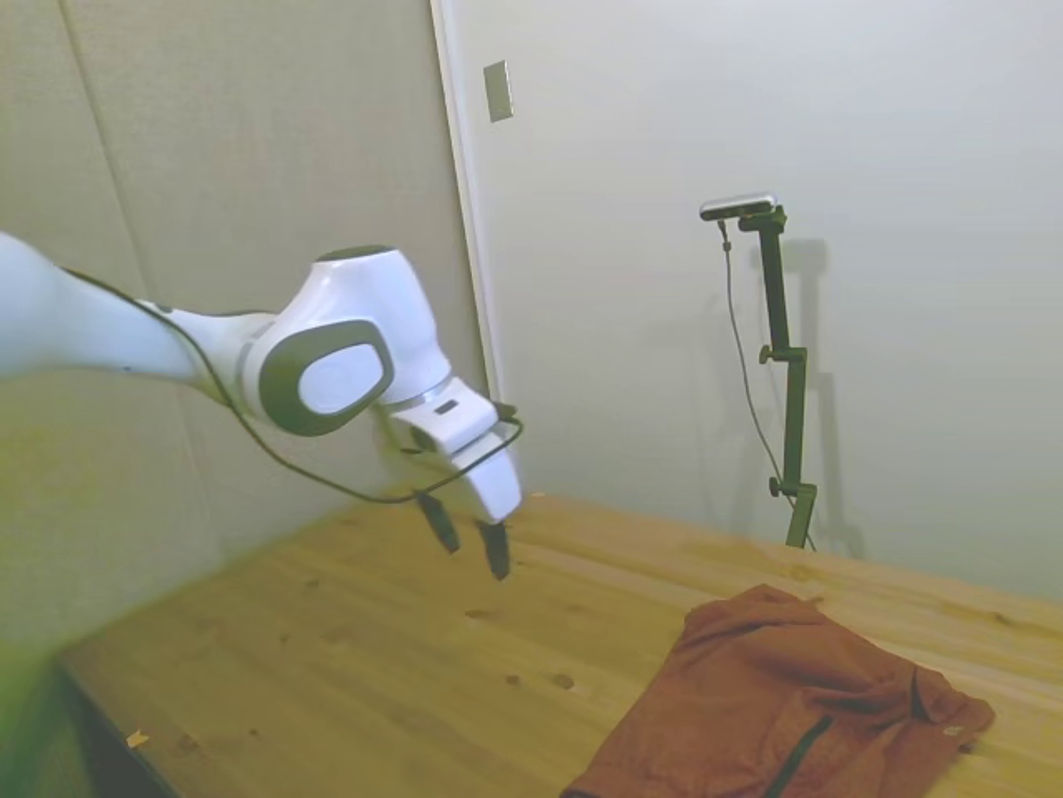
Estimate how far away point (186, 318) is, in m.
0.56
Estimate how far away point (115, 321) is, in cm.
51.2
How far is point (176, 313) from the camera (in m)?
0.55
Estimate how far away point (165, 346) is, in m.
0.55
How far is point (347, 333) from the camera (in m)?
0.52
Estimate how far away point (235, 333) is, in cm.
56.8
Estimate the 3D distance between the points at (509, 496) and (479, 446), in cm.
5.4
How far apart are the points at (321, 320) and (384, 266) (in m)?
0.07
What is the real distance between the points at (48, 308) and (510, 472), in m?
0.35
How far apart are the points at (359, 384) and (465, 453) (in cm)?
10.8
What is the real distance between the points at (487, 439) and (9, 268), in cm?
34.9
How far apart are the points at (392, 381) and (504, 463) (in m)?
0.12
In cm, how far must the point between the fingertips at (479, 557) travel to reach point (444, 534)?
4.7
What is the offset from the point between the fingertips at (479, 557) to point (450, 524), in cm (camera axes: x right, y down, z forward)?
-3.3, -3.2, 1.9
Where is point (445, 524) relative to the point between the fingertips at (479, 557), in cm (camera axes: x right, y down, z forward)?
-3.7, -3.3, 1.4
